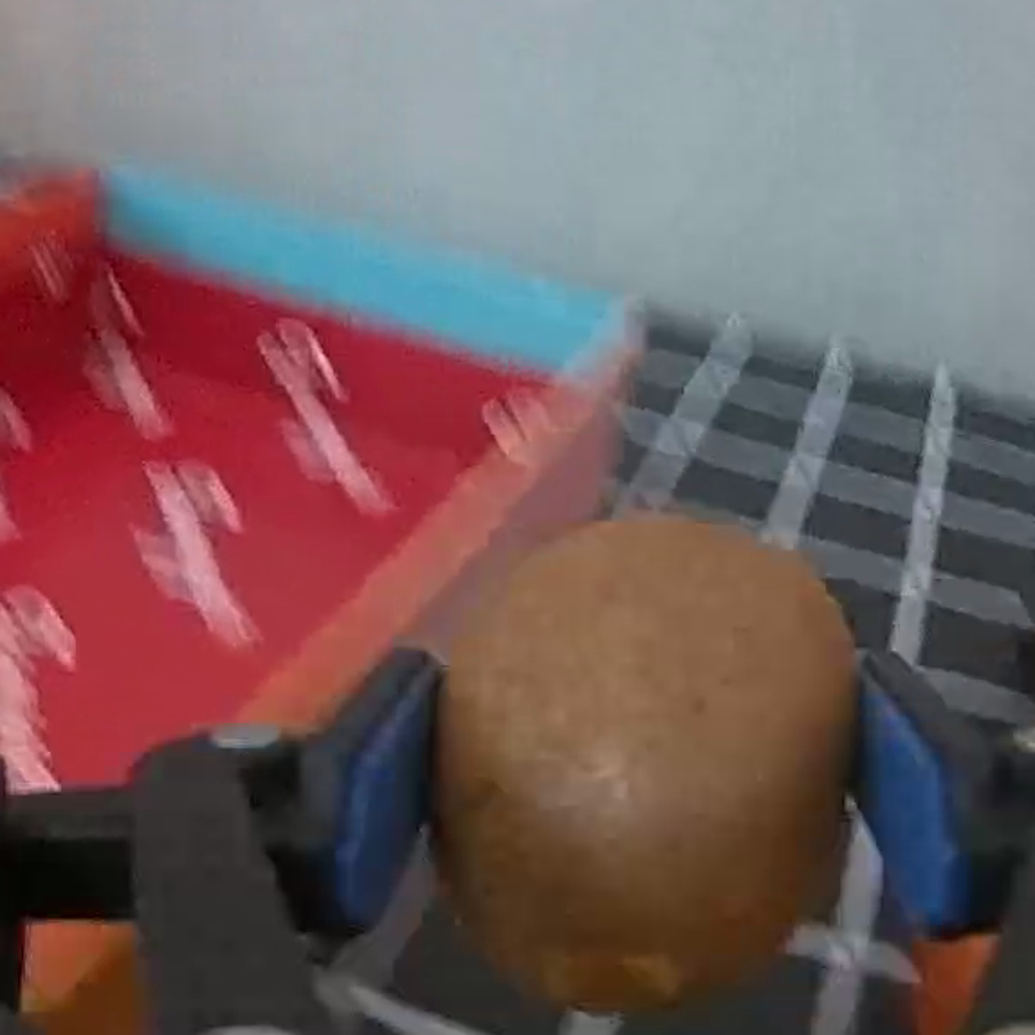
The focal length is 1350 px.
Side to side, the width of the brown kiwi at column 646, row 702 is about 1.4 inches.
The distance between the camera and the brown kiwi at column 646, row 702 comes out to 4.4 inches.
